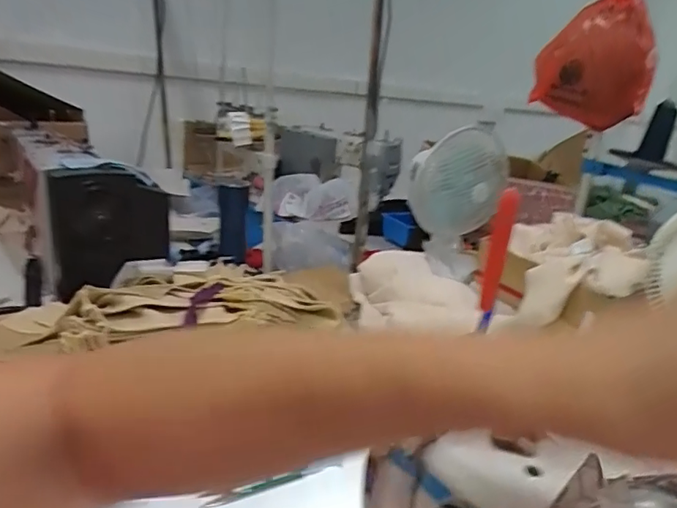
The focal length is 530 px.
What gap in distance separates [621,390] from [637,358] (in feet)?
0.04

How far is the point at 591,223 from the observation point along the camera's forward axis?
2.800ft

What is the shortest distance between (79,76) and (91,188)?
3.478 feet

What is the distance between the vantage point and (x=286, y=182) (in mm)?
1663

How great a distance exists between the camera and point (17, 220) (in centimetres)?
123.0

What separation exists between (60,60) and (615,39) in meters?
1.66

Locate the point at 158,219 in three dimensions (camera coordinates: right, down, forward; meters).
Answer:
(-0.302, -0.057, 0.912)

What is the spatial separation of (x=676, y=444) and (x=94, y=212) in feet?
2.80

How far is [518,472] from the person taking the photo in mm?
246

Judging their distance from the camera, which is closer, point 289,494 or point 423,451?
point 423,451

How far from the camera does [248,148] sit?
977mm

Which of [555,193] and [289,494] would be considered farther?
[555,193]

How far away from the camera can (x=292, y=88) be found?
2399 mm

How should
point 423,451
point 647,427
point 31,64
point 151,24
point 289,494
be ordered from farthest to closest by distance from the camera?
1. point 31,64
2. point 151,24
3. point 289,494
4. point 423,451
5. point 647,427

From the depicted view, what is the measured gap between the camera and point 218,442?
0.21 meters

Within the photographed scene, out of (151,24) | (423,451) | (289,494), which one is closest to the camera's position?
(423,451)

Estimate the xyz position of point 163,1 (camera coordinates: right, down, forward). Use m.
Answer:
(-0.471, -0.683, 1.465)

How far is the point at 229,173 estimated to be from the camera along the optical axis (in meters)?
1.82

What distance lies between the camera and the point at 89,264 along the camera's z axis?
0.86 m

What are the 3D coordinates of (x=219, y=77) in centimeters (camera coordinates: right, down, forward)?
(-40.2, -59.7, 182.3)

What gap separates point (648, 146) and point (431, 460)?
84.3 centimetres

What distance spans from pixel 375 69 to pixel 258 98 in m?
1.24

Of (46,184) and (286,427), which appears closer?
(286,427)
